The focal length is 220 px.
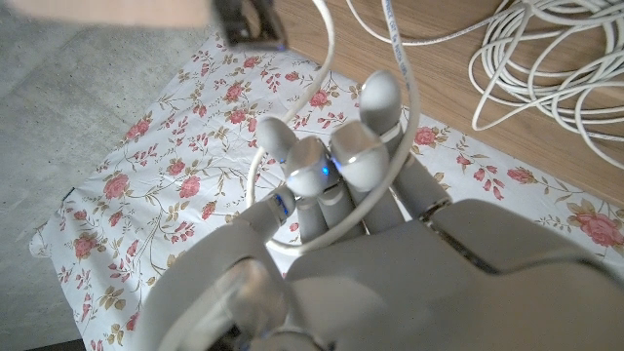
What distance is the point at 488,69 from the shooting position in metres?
0.346

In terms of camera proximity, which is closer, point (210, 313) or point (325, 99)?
point (210, 313)

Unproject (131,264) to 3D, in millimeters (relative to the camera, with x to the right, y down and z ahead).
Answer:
(-426, 187, 524)

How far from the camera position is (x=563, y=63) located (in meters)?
0.291

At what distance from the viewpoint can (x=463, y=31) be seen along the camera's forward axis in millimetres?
339

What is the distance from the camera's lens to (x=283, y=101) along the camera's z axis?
0.635m

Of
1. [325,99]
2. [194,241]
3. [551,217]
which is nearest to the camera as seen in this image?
[551,217]

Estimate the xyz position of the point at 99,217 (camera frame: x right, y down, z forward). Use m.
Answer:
(-0.589, 0.097, 0.615)

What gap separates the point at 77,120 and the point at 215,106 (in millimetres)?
490

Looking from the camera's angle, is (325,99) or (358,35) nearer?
(358,35)

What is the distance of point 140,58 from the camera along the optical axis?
2.563 feet

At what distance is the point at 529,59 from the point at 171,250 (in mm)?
739

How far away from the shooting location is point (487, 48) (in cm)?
32.5

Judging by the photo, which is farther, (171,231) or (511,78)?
(171,231)

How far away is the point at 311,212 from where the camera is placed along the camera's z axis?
0.364ft

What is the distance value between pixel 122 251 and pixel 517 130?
90.0 cm

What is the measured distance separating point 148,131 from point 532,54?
953 millimetres

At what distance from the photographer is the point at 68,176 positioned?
2.611 ft

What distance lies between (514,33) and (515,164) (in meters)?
0.247

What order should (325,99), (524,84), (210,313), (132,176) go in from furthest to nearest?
(132,176)
(325,99)
(524,84)
(210,313)

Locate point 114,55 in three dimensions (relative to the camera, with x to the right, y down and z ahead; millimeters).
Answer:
(-645, -386, 725)

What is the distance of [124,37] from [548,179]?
1195 millimetres

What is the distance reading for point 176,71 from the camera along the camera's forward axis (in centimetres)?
89.4
